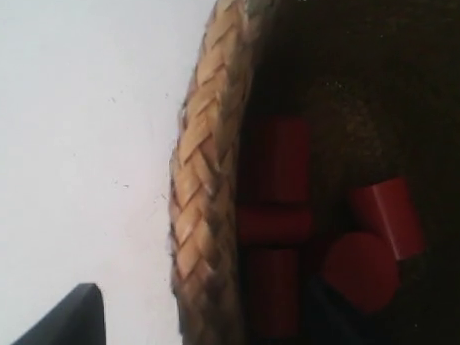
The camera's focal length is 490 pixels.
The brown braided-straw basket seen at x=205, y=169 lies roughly 38 mm from the fingertips.
